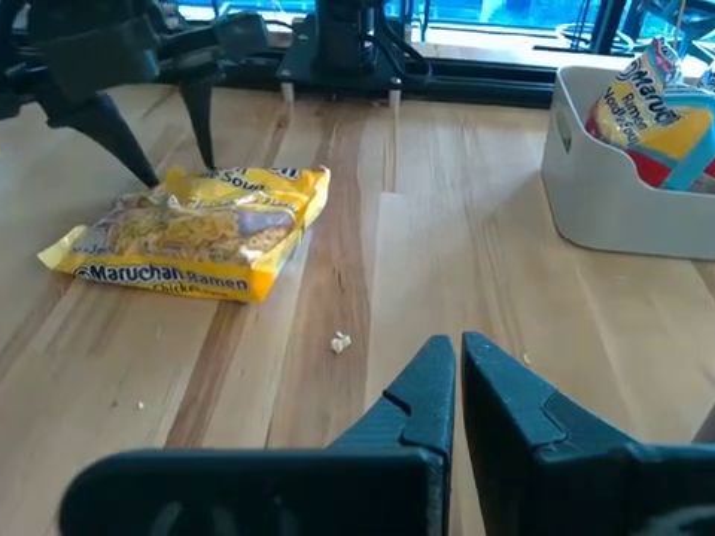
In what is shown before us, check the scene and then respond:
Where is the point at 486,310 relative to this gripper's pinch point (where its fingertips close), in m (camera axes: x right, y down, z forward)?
(0.055, 0.007, 0.177)

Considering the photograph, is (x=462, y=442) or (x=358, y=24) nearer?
(x=462, y=442)

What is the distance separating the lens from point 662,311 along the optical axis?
11.09 inches

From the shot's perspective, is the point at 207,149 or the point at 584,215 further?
the point at 207,149

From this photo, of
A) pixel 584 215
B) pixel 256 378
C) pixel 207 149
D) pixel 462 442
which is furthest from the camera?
pixel 207 149

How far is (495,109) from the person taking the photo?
492mm

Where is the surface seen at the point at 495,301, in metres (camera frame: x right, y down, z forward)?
(0.085, 0.021, 0.289)

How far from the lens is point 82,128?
32.3 cm

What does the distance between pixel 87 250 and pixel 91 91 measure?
0.090m

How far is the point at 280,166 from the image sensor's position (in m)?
0.402

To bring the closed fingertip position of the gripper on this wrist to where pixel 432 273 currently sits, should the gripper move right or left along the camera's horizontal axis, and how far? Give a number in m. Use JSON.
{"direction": "right", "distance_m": 0.026}

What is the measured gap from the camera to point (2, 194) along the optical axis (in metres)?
0.369

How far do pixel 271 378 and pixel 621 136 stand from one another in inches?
10.05

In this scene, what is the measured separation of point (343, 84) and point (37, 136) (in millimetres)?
265

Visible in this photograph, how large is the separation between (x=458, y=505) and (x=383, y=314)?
0.113m

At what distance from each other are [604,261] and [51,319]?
33.9 centimetres

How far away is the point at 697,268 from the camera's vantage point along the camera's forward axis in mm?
310

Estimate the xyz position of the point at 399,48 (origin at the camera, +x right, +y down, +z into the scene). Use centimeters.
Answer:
(4.5, -22.8, 49.9)

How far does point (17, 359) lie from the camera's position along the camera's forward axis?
26.2 cm

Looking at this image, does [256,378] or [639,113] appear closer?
[256,378]

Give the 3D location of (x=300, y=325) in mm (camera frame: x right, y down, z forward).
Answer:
(-31, 32, 278)

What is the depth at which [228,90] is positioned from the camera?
51.0 centimetres

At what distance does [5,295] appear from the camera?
0.296 metres

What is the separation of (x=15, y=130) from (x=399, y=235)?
34.5 centimetres

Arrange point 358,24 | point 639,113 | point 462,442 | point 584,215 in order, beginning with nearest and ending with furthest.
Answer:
1. point 462,442
2. point 639,113
3. point 584,215
4. point 358,24

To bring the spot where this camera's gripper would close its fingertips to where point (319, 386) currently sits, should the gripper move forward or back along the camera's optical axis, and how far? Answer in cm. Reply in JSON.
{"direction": "forward", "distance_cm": 14.0}

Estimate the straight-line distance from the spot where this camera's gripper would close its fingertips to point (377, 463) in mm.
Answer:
75
